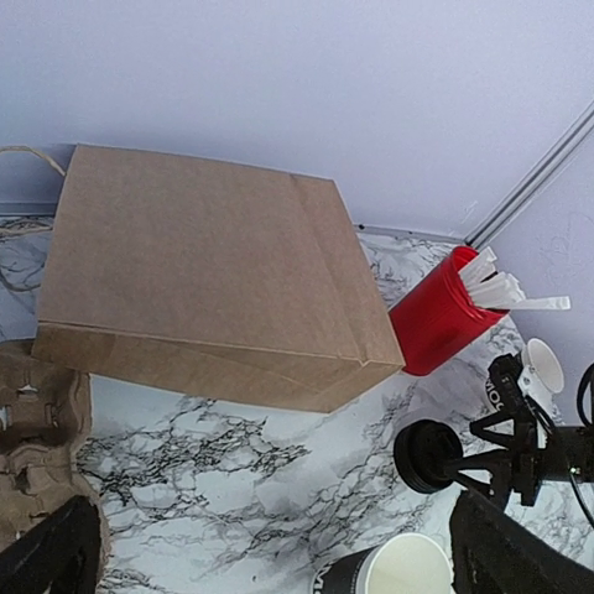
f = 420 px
the cup near (408,563) left or right of hand: Right.
Image up/down needed from the tool axis for the cup near (408,563): Down.
TCP approach distance the cup near (408,563): 0.10 m.
